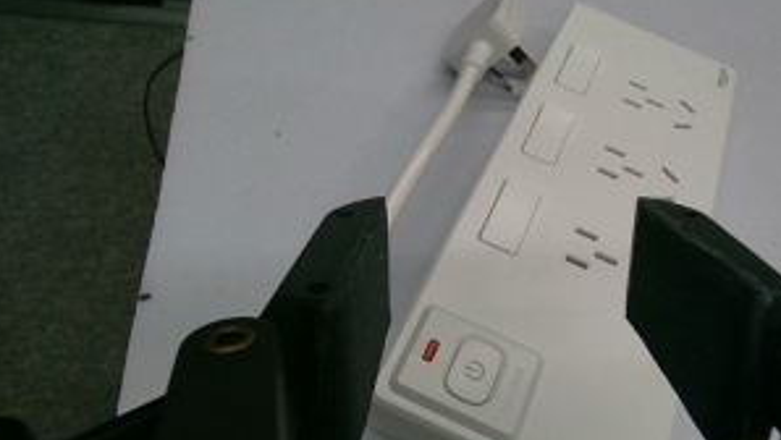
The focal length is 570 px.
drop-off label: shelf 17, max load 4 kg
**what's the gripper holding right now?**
nothing, it's open

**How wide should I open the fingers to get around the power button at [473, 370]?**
1.3 cm.

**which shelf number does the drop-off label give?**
shelf 17

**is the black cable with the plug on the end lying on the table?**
the cable with the plug on the end is actually white, not black.

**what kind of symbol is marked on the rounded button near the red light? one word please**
power

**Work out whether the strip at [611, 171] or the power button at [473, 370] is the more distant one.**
The strip.

